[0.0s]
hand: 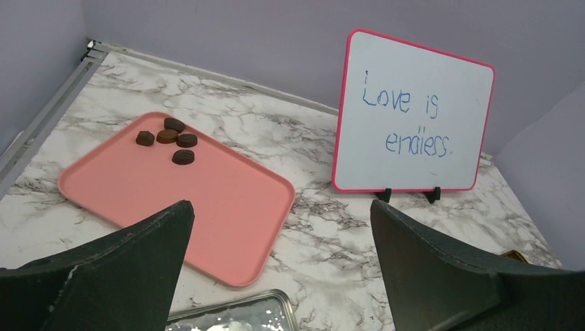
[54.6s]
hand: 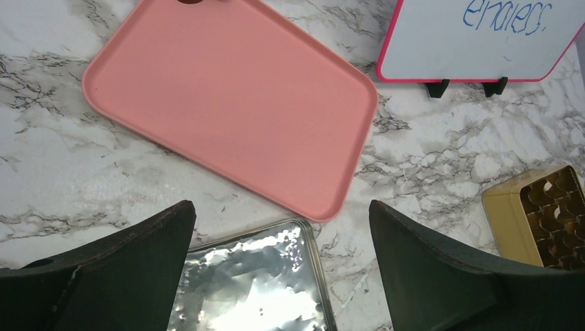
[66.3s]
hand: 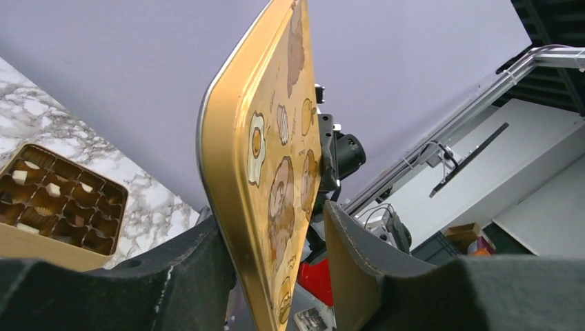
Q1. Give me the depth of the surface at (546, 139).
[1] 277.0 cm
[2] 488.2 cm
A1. [1]

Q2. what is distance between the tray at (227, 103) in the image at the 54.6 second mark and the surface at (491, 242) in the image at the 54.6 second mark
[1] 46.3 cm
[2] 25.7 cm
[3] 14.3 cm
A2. [1]

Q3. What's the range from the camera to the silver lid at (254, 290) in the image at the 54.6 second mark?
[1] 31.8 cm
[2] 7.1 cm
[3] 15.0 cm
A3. [1]

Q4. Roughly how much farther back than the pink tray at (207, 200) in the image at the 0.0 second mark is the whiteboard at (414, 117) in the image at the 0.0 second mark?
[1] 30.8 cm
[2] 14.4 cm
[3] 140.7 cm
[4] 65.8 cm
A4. [2]

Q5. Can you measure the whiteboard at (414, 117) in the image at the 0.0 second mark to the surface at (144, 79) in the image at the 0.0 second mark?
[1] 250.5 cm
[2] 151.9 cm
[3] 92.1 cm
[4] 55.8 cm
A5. [4]

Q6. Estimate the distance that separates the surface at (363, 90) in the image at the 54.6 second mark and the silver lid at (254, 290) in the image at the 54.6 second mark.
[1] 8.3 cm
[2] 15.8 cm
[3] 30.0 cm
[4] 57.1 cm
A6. [3]

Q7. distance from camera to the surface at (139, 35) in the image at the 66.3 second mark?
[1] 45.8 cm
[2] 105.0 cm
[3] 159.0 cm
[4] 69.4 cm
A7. [4]

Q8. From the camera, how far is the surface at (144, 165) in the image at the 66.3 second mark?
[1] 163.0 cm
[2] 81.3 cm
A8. [2]

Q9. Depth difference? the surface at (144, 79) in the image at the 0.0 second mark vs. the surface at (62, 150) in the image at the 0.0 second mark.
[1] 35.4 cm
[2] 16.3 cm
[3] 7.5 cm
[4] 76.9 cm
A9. [2]

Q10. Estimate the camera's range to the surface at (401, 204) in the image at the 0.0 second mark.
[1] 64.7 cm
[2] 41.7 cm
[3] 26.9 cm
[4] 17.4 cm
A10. [1]

